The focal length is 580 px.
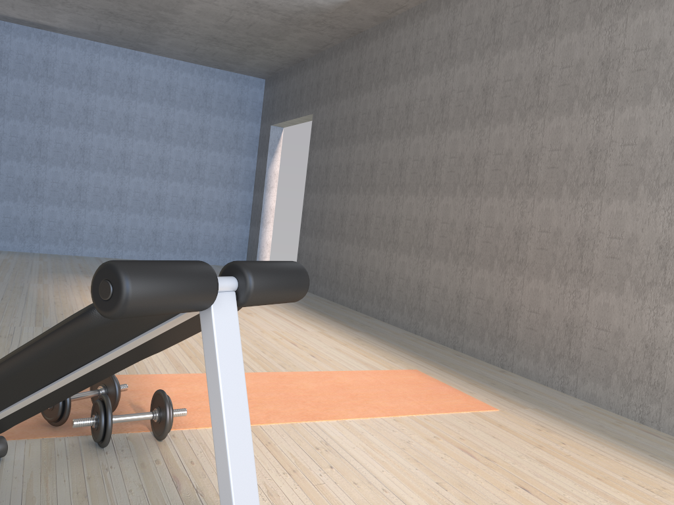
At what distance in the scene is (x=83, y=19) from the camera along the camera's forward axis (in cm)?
656

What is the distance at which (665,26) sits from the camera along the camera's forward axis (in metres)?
2.97

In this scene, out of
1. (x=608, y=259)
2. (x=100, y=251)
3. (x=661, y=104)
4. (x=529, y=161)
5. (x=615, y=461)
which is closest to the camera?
(x=615, y=461)

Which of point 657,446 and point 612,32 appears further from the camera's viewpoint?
point 612,32

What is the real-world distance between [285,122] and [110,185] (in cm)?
247

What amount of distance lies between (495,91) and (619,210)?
136 cm

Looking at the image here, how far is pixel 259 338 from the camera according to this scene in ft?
12.8

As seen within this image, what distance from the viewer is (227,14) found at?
5.83 metres

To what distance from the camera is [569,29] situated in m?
3.53

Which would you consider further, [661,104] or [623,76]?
[623,76]

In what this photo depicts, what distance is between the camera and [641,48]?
121 inches

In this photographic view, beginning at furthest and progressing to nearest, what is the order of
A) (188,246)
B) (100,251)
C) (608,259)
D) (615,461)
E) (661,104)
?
1. (188,246)
2. (100,251)
3. (608,259)
4. (661,104)
5. (615,461)

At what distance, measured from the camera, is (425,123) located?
480cm

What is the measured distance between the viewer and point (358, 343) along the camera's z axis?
409 centimetres

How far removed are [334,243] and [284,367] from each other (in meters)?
2.99

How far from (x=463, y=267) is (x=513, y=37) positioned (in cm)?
161

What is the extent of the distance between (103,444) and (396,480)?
0.97 meters

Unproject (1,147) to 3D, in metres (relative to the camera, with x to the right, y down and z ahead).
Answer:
(-4.09, -1.28, 7.12)

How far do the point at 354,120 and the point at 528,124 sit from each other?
2.46 metres

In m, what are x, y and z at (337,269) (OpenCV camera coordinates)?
(0.01, 0.18, 5.99)

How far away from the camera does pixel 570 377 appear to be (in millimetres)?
3320

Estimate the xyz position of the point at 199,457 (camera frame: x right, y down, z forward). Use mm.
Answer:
(-460, 686, 1947)

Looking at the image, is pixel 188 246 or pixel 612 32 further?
pixel 188 246
